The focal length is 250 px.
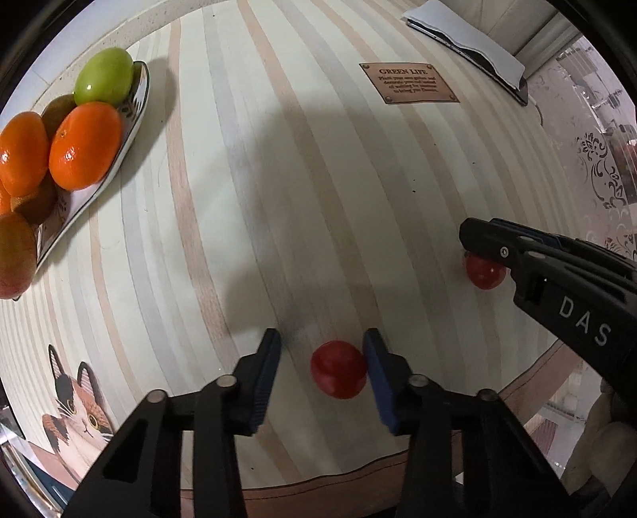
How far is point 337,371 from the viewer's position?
0.110 m

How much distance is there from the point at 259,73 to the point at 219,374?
20.6cm

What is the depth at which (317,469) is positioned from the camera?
0.410 ft

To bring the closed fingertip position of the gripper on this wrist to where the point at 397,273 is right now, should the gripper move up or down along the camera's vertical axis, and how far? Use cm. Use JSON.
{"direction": "up", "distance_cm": 3.3}

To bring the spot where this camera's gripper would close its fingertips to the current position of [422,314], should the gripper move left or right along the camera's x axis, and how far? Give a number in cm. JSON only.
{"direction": "right", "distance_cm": 5.9}

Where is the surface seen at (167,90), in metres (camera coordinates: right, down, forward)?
(-0.125, -0.147, 0.129)

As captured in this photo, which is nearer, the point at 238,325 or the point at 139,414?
the point at 139,414

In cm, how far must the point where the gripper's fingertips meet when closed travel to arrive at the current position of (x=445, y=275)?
8.1

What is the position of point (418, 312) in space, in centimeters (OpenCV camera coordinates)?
(5.6, 2.4, 13.1)

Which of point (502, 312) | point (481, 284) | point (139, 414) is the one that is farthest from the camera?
point (502, 312)

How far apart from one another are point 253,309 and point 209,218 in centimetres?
5.8

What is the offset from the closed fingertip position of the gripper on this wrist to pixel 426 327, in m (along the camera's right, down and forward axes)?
(0.062, -0.001, 0.000)

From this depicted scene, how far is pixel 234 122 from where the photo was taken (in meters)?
0.130

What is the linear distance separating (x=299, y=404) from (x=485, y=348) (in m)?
0.127

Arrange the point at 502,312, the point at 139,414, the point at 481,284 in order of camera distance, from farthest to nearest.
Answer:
the point at 502,312, the point at 481,284, the point at 139,414

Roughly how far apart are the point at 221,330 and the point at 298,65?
189 mm

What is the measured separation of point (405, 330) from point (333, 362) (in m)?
0.047

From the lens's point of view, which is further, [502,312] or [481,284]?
[502,312]

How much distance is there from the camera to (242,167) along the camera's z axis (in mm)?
129

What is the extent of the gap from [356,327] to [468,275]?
7.1 cm

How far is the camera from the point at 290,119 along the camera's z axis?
0.131m

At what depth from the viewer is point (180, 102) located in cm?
12.9

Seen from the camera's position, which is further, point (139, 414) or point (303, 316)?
point (303, 316)

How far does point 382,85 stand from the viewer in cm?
13.5

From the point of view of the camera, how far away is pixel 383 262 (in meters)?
0.131

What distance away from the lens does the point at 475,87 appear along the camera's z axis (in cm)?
14.0

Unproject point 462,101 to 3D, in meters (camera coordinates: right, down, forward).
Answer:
(0.116, -0.138, 0.138)
